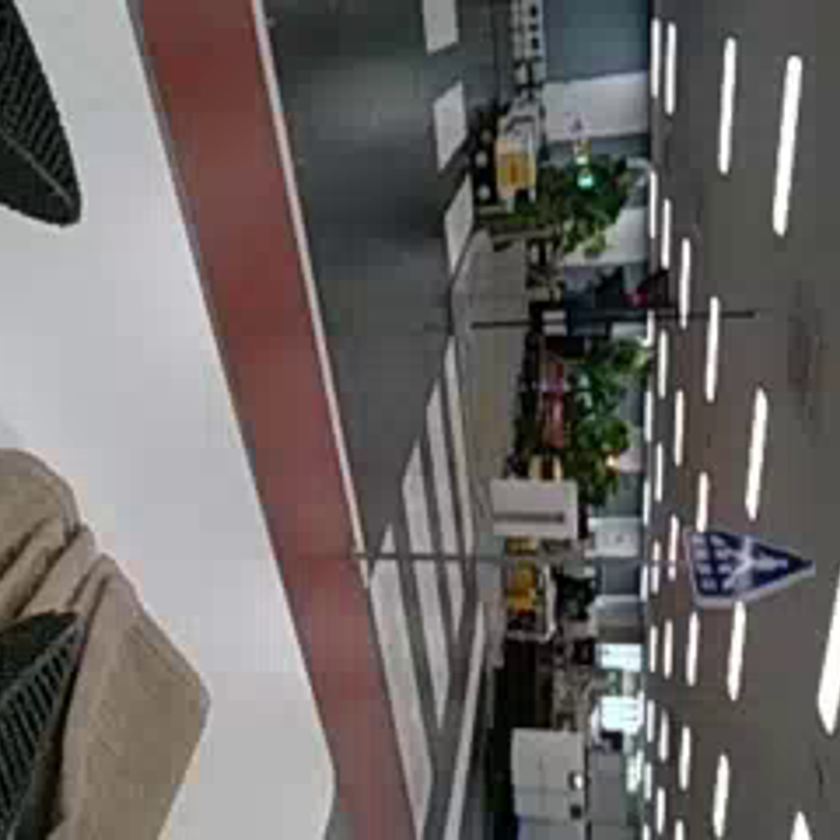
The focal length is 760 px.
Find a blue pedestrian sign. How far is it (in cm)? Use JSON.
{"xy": [743, 568], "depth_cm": 317.2}
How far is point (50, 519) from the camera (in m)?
0.365
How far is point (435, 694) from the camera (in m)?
5.570
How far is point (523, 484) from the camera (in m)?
7.831
